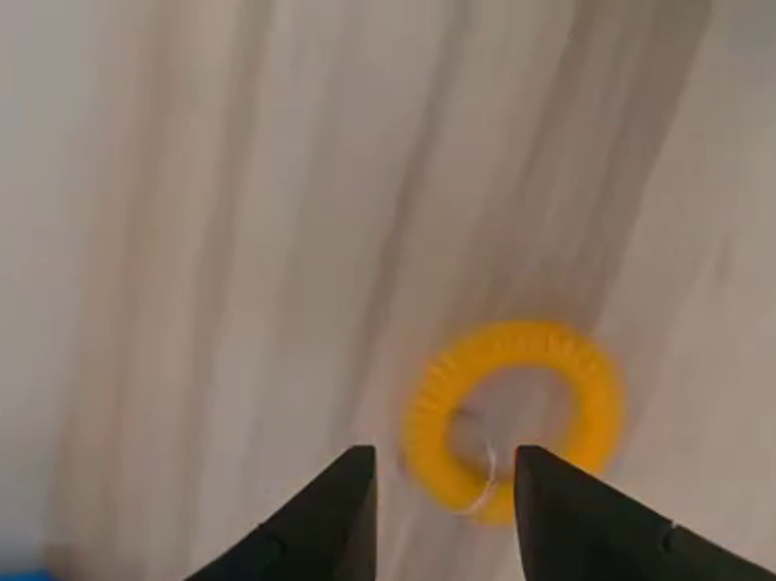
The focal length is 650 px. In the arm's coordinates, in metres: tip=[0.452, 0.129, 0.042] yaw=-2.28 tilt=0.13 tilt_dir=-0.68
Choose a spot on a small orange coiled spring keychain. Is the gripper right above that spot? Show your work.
Small orange coiled spring keychain: at (516, 343)
Going straight down, the gripper lands at: (435, 406)
Offset right in the image ≈ 0.018 m
Offset up in the image ≈ 0.016 m
Image right, in the arm's axes = (cos(yaw), sin(yaw)) = (cos(-2.28), sin(-2.28)) = (-0.651, -0.759)
Image up, in the arm's axes = (-sin(yaw), cos(yaw)) = (0.759, -0.651)
Move = offset right · image right + offset up · image up = 0.018 · (-0.651, -0.759) + 0.016 · (0.759, -0.651) = (0.000, -0.024) m
Target = tip + move = (0.452, 0.129) + (0.000, -0.024) = (0.452, 0.105) m
Length of the move = √(0.000² + (-0.024)²) = 0.024 m
Lined up (within 0.02 m)? 0.024 ≥ 0.02, so no
